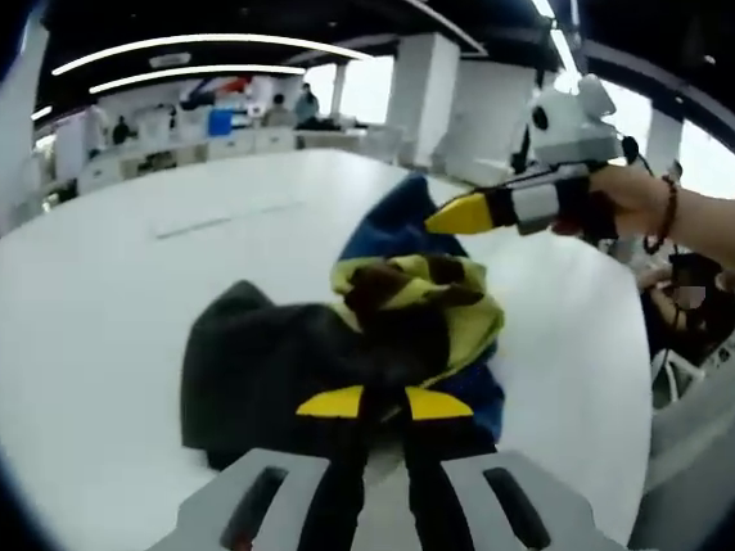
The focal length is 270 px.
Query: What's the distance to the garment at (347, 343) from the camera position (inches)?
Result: 5.4 inches.
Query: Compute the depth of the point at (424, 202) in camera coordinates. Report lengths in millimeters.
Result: That's 193 millimeters.
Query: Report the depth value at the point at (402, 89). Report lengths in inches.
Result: I'd say 146.9 inches.
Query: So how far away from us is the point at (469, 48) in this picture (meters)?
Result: Roughly 3.223 meters from the viewpoint.
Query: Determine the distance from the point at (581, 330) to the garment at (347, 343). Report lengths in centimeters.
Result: Approximately 25.9 centimeters.
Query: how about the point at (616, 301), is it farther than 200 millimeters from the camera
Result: Yes
